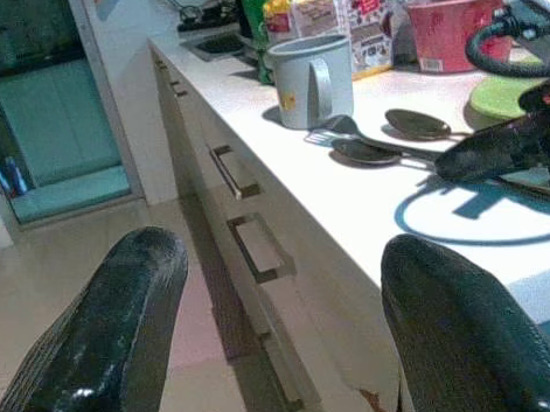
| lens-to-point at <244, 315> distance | 53.2 inches |
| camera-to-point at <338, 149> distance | 16.7 inches |
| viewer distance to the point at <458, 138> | 15.5 inches |
